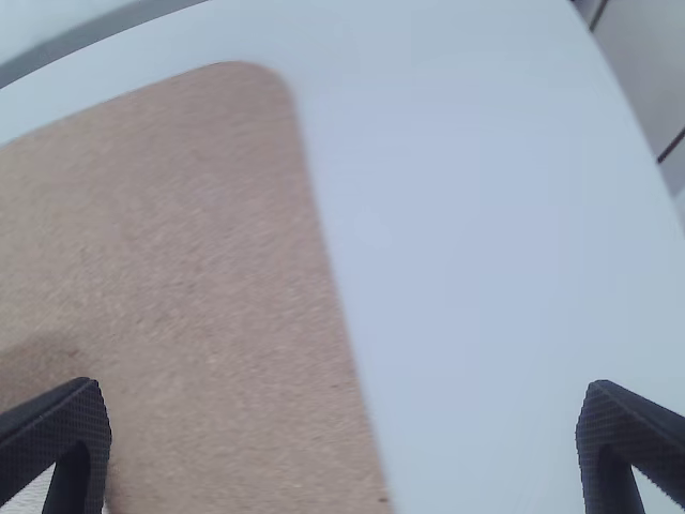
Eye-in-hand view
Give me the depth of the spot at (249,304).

261 millimeters

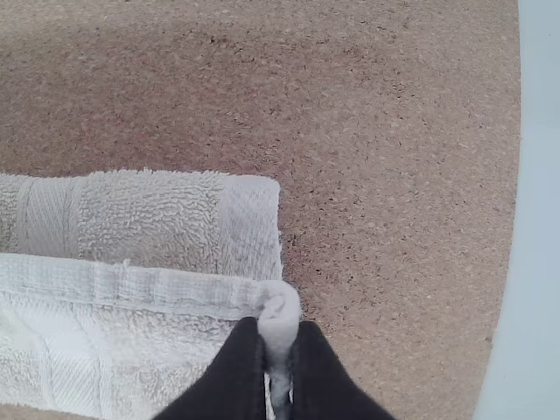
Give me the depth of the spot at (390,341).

176 millimeters

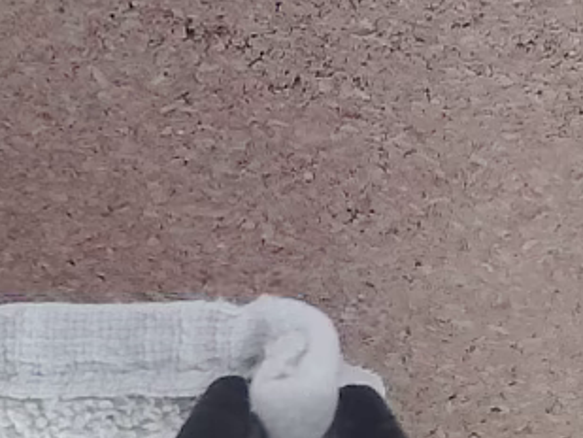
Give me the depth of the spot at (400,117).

153 millimeters

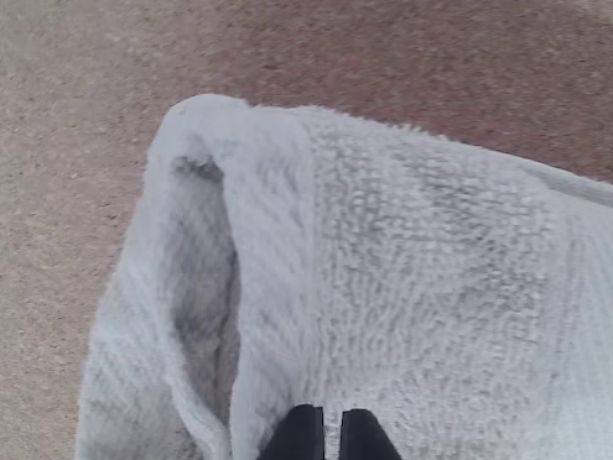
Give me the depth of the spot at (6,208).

159 millimeters

